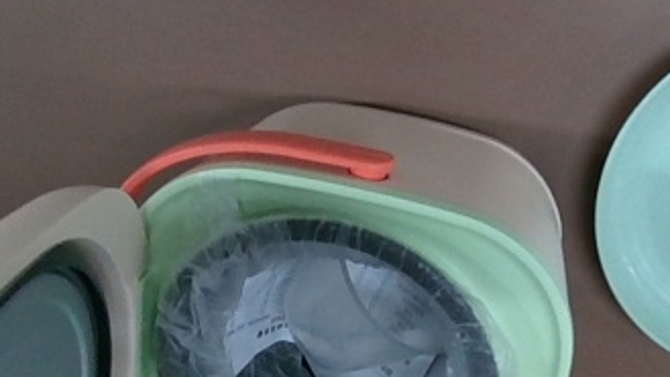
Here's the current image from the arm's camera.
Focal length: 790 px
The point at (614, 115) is 0.0 inches above the table.
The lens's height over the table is 17.0 inches.
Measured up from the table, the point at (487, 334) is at 6.9 inches.
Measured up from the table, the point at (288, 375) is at 6.9 inches.
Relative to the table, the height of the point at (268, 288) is 6.9 inches.
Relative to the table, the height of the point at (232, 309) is 7.0 inches.
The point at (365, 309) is 6.8 inches above the table.
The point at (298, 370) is 6.9 inches above the table.
